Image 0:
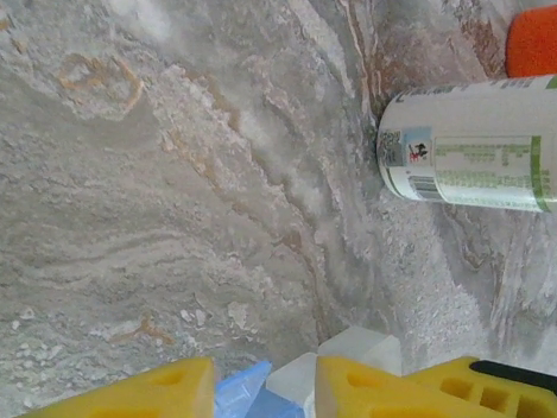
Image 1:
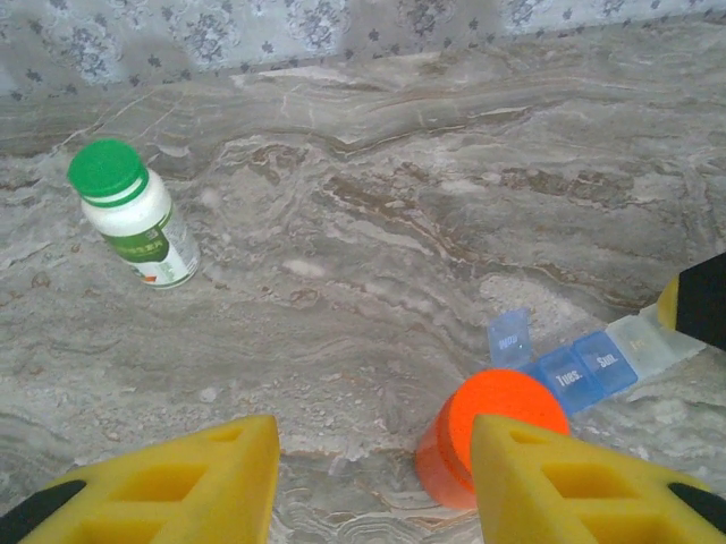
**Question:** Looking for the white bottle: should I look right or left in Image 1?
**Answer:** left

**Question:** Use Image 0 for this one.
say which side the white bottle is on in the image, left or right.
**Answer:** right

